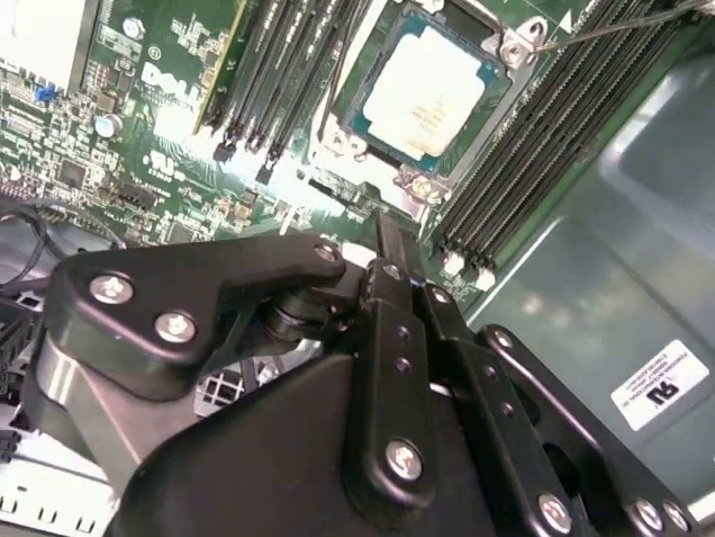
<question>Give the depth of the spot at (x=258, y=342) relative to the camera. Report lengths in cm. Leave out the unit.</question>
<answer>10.5</answer>
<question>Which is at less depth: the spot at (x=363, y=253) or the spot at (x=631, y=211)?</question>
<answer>spot at (x=363, y=253)</answer>
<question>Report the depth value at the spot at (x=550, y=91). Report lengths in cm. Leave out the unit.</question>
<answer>20.2</answer>
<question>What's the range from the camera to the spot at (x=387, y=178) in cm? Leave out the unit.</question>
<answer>22.0</answer>
